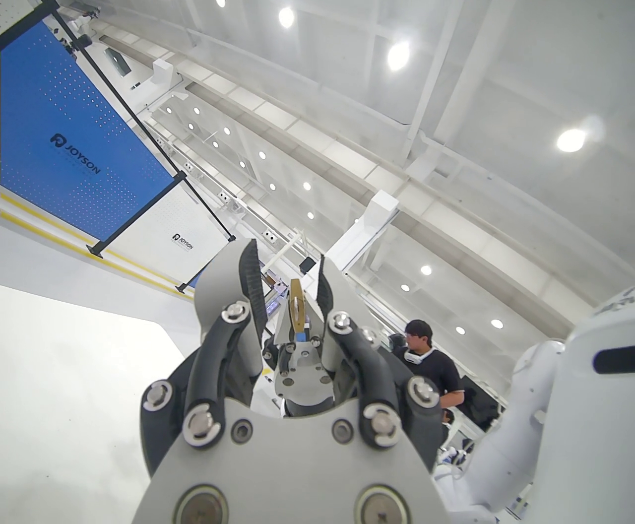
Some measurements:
Operator: Estimate how far from the lens the point at (x=67, y=218) is. Tell me briefly.
Robot: Looks like 1.78 m.
Operator: Camera distance of the point at (x=526, y=411)? Tell me briefly.
Robot: Roughly 0.35 m.
Operator: How much distance separates the camera from the point at (x=132, y=313)? Tell me briefly.
Robot: Maybe 1.87 m.
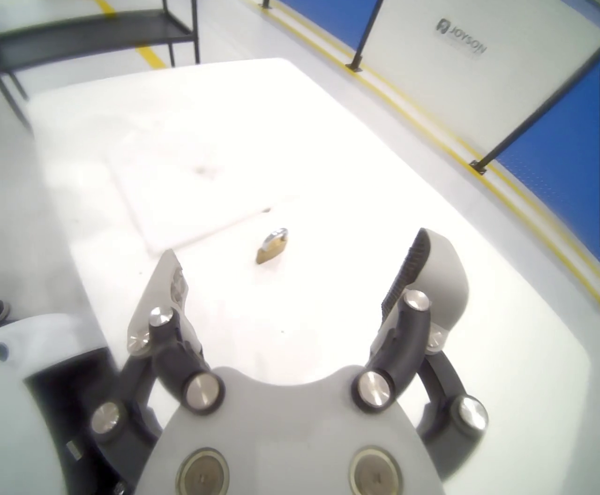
Operator: Estimate how far from the lens the padlock located at (x=271, y=246) is. Tell me briefly.
Robot: Looks like 0.29 m.
Operator: Camera distance of the point at (x=337, y=236)? Tell me briefly.
Robot: Roughly 0.36 m.
Operator: How much distance separates the camera from the point at (x=444, y=196)? Tell me briefly.
Robot: Maybe 1.44 m.
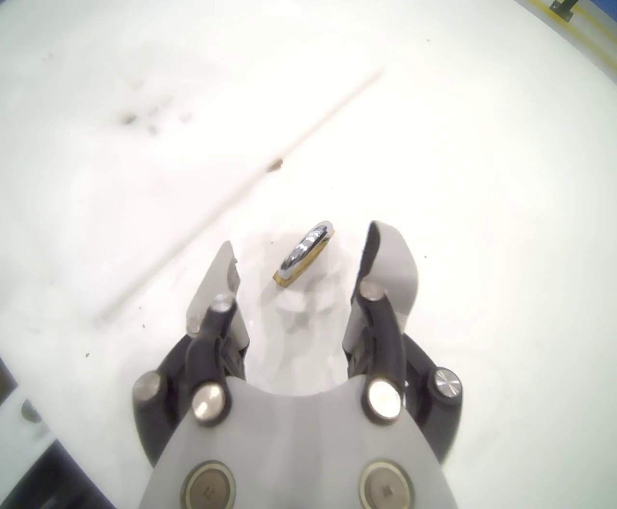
Operator: Estimate how far from the lens the point at (x=469, y=322) is. Tell me briefly.
Robot: Looks like 0.16 m.
Operator: Camera distance of the point at (x=290, y=40)? Tell me briefly.
Robot: Roughly 0.20 m.
Operator: How much distance separates the camera from the point at (x=112, y=419)? Tell me briefly.
Robot: Maybe 0.14 m.
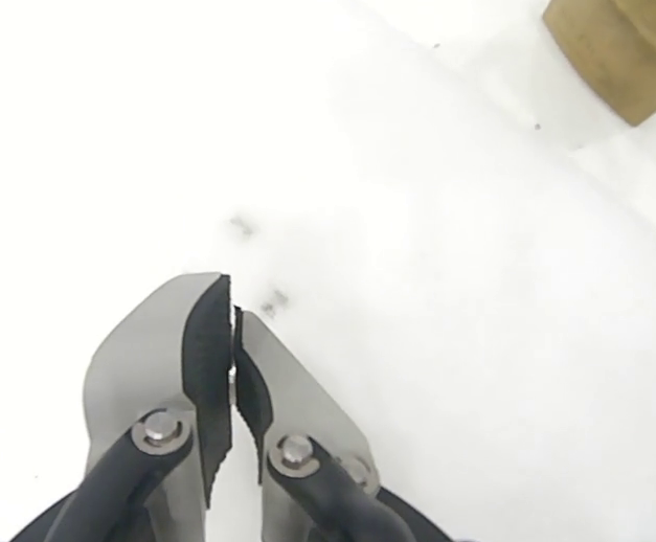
Operator: Estimate how far from the lens the point at (x=322, y=335) is. Tell me briefly.
Robot: Looks like 0.17 m.
Operator: Camera distance of the point at (x=9, y=96)? Tell me briefly.
Robot: Roughly 0.18 m.
Operator: How much distance separates the camera from the point at (x=638, y=478)? Tell me briefly.
Robot: Maybe 0.16 m.
